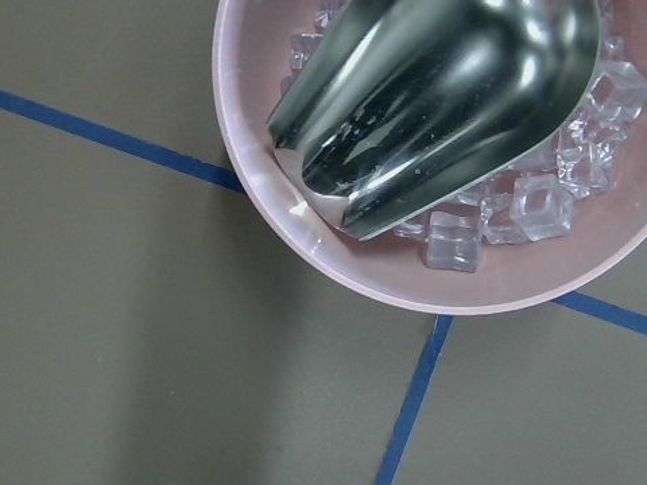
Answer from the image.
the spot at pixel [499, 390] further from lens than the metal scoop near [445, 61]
Yes
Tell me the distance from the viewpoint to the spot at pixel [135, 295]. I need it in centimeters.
36.4 cm.
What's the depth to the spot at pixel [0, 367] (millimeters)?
Roughly 374 mm from the viewpoint.
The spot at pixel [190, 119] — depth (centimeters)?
Depth: 35.2 cm.
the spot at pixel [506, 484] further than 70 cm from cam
No
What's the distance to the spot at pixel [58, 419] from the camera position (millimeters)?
It's 375 mm away.
